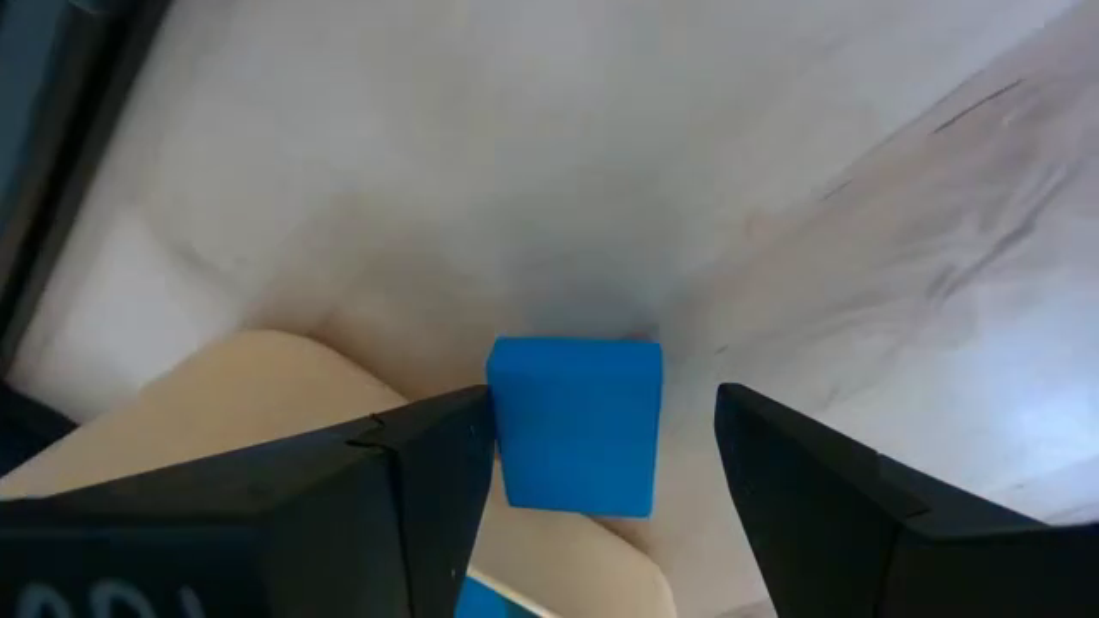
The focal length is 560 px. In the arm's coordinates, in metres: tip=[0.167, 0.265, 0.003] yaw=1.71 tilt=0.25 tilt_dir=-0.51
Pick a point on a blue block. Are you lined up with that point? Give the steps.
Blue block: at (574, 385)
Where the gripper would land: (606, 411)
Gap right in the image ≈ -0.006 m
Gap up in the image ≈ 0.012 m
Image right, in the arm's axes = (cos(yaw), sin(yaw)) = (cos(1.71), sin(1.71)) = (-0.139, 0.990)
Image up, in the arm's axes = (-sin(yaw), cos(yaw)) = (-0.990, -0.139)
Move = gap right × image right + gap up × image up = -0.006 × (-0.139, 0.990) + 0.012 × (-0.990, -0.139) = (-0.011, -0.008) m
Goal = tip + move = (0.167, 0.265) + (-0.011, -0.008) = (0.156, 0.257) m
Length of the move = √((-0.011)² + (-0.008)²) = 0.014 m
Lined up (within 0.02 m)? 0.014 < 0.02, so yes
